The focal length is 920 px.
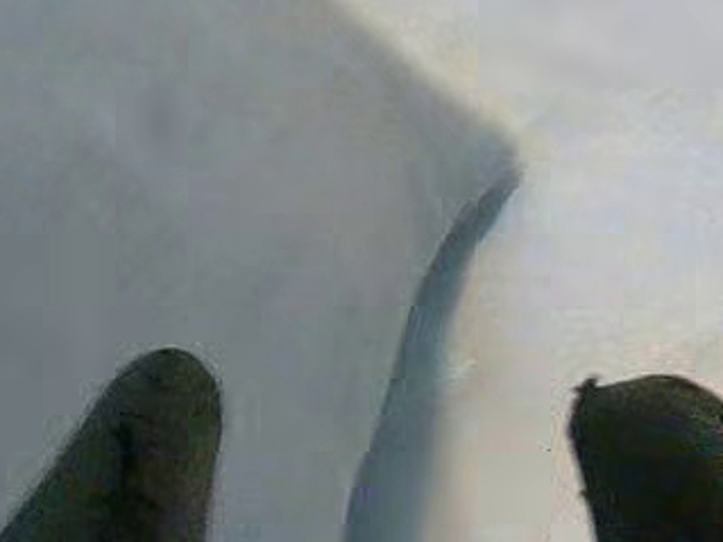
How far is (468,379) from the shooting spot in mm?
261

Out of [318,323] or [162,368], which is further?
[318,323]

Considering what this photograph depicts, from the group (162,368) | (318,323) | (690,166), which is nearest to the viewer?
(162,368)

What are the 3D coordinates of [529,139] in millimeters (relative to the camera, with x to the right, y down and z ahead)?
(62, -48, 349)

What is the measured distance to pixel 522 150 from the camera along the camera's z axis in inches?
13.56

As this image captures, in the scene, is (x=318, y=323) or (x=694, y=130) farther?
(x=694, y=130)

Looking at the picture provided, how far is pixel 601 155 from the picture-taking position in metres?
0.325

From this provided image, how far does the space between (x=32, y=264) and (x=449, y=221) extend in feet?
0.500

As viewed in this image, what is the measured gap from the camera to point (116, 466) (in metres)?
0.078

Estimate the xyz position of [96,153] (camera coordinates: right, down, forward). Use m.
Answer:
(-0.059, -0.026, 0.205)

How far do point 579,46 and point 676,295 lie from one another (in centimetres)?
15.9

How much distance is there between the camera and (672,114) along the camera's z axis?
0.330 meters

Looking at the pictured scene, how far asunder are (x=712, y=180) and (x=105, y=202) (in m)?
0.193

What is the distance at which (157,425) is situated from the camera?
8.7 centimetres

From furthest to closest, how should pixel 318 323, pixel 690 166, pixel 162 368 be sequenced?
pixel 690 166, pixel 318 323, pixel 162 368

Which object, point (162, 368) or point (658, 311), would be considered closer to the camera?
point (162, 368)

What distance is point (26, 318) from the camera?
179 millimetres

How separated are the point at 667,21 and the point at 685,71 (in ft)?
0.133

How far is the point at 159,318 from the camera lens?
20.2 cm

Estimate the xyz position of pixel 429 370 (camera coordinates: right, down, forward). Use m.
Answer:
(0.019, 0.030, 0.267)

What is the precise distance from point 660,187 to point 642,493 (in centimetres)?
23.3

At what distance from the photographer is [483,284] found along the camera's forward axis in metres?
0.291

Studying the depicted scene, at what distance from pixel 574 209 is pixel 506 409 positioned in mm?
87
